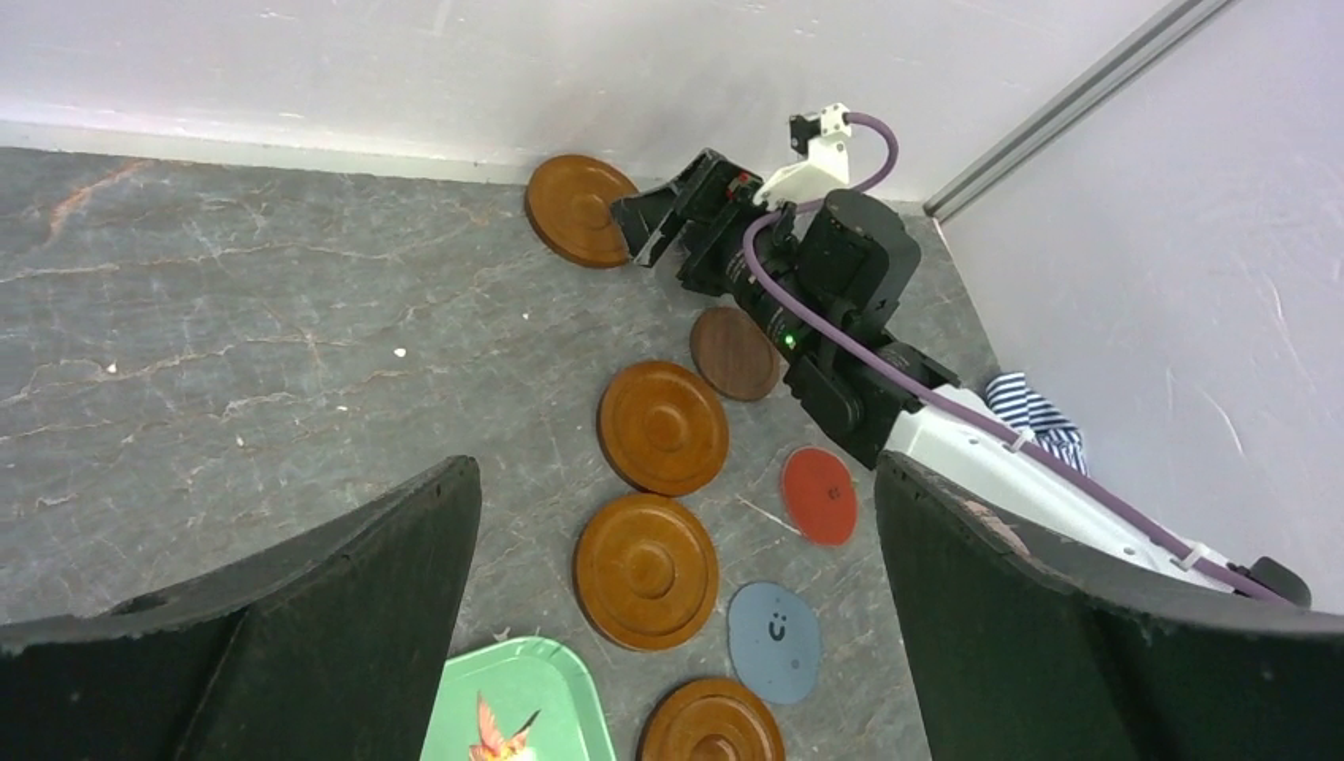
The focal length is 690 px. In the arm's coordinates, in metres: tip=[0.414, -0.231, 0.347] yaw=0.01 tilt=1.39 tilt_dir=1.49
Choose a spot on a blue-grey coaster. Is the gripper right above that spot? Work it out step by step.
Blue-grey coaster: pixel (772, 619)
Where the gripper would land: (442, 648)
Error right in the picture: about 0.238 m
Error up in the picture: about 0.033 m
Picture right, in the arm's axes = (cos(yaw), sin(yaw)) = (cos(0.01), sin(0.01)) = (1.000, 0.010)
Picture up, in the arm's axes = (-sin(yaw), cos(yaw)) = (-0.010, 1.000)
Move = error right * picture right + error up * picture up = 0.238 * (1.000, 0.010) + 0.033 * (-0.010, 1.000) = (0.238, 0.035) m
Target = tip + move = (0.414, -0.231) + (0.238, 0.035) = (0.652, -0.196) m
Length of the move = sqrt(0.238^2 + 0.035^2) = 0.241 m
Lined up (within 0.02 m)? 0.241 >= 0.02, so no
